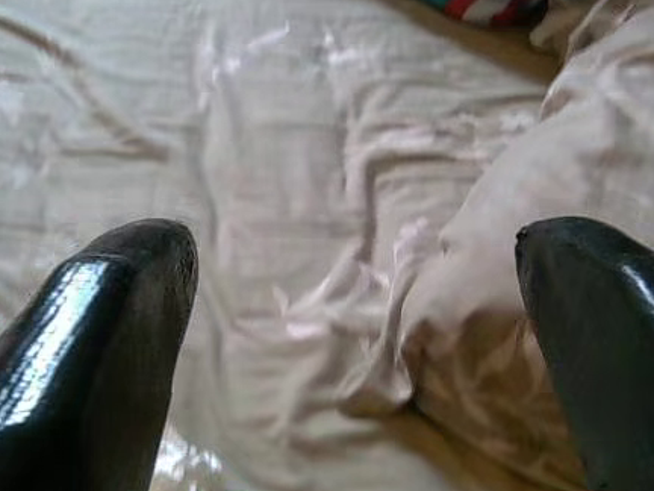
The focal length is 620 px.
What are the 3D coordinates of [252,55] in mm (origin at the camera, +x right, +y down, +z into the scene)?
(-87, -218, 716)

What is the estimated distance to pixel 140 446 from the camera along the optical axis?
0.077m

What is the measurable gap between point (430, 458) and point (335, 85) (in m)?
0.446

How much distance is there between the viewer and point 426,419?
1.311 feet

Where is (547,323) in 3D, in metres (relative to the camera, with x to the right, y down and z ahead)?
(0.034, 0.012, 0.094)

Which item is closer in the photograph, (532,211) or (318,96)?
(532,211)

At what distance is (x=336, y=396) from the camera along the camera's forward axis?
40.7 centimetres

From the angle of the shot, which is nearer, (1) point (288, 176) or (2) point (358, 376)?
(2) point (358, 376)

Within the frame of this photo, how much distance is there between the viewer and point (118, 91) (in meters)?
0.646

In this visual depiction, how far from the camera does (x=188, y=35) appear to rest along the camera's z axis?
731mm

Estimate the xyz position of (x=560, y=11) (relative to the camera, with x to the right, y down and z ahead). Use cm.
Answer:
(29.2, -29.1, 76.1)

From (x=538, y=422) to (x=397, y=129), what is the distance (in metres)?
0.376

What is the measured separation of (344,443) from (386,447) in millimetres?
27

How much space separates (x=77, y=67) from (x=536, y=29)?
0.548 meters

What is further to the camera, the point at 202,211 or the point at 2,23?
the point at 2,23

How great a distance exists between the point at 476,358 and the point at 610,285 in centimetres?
29.5

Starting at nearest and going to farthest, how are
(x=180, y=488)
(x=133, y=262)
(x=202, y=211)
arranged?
(x=133, y=262), (x=180, y=488), (x=202, y=211)

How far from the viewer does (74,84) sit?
64.7cm

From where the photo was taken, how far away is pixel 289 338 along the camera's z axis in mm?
443

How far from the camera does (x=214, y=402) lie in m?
0.405

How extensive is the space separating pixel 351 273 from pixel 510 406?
18.3 centimetres

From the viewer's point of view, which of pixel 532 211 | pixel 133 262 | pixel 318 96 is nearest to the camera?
pixel 133 262

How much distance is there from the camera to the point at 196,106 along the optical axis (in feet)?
2.105
